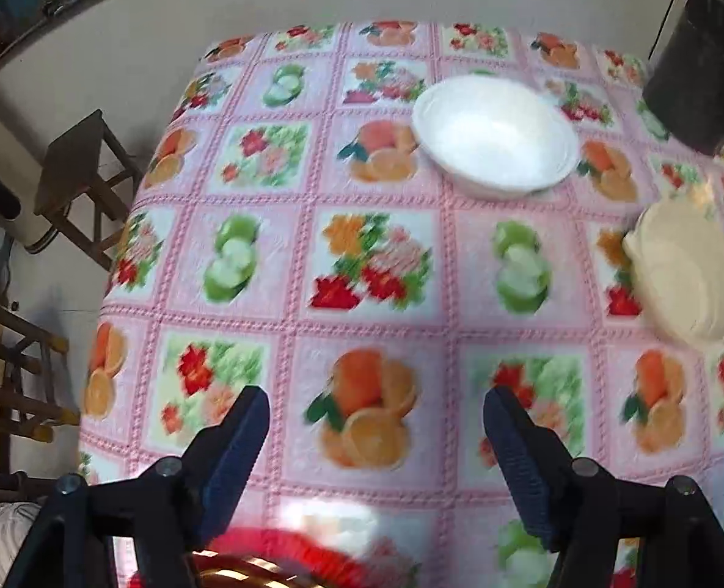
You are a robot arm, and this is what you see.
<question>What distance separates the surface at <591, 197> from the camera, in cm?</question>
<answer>31.3</answer>
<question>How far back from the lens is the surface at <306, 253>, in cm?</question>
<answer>31.2</answer>
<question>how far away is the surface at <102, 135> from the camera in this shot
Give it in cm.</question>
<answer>94.5</answer>
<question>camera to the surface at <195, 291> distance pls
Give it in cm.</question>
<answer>30.5</answer>
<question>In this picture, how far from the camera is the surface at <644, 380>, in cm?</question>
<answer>24.1</answer>
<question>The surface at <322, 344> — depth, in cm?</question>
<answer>28.0</answer>
